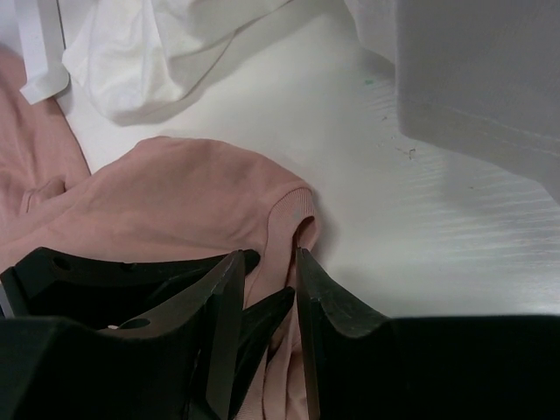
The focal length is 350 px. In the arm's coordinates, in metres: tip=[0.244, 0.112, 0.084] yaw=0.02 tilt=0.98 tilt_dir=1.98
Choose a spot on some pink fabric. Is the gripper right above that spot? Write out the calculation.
Pink fabric: at (176, 199)
Going straight down, the gripper lands at: (325, 244)
Offset right in the image: about -0.095 m
Offset up in the image: about 0.029 m
Image right, in the arm's axes = (cos(yaw), sin(yaw)) = (cos(0.02), sin(0.02)) = (1.000, 0.020)
Image up, in the arm's axes = (-sin(yaw), cos(yaw)) = (-0.020, 1.000)
Move = offset right * image right + offset up * image up = -0.095 * (1.000, 0.020) + 0.029 * (-0.020, 1.000) = (-0.096, 0.027) m
Target = tip + move = (0.244, 0.112) + (-0.096, 0.027) = (0.148, 0.139) m
Length of the move = sqrt((-0.096)^2 + 0.027^2) = 0.100 m
Lined up (within 0.02 m)? 0.100 >= 0.02, so no
